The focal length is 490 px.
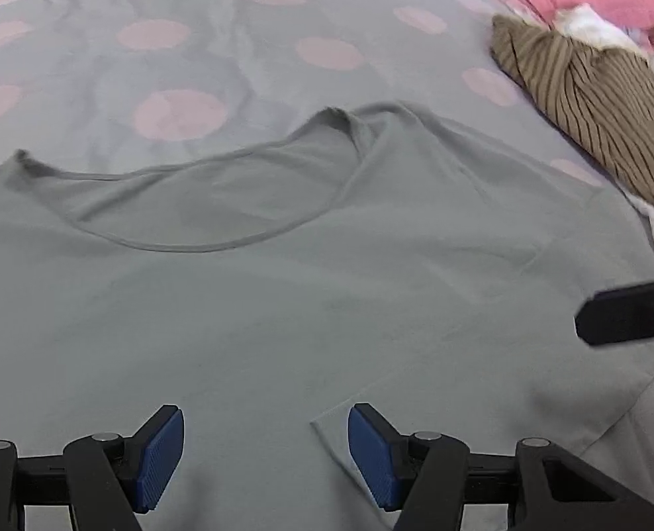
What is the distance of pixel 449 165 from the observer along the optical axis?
0.36 meters

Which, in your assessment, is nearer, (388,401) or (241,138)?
(388,401)

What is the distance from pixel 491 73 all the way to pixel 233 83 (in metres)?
0.29

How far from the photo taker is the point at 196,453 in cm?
20.3

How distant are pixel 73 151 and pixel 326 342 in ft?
0.72

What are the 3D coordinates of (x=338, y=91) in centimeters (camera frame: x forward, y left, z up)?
(41.3, -1.3, 15.1)

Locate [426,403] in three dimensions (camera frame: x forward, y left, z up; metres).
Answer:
(0.246, -0.053, -0.071)

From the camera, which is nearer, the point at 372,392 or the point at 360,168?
the point at 372,392

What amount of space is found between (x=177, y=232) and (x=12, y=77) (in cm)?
25.3

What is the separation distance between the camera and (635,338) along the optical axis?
14.6cm

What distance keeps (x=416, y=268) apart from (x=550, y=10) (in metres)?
0.66

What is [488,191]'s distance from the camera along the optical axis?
37.0 centimetres

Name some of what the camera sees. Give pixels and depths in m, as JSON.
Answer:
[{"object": "shirt", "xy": [267, 287], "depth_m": 0.267}]

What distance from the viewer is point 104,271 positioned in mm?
250

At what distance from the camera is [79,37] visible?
40.6 centimetres

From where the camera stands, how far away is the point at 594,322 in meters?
0.16

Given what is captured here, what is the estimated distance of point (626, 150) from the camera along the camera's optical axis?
42.5 cm

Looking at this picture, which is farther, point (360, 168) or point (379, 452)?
point (360, 168)
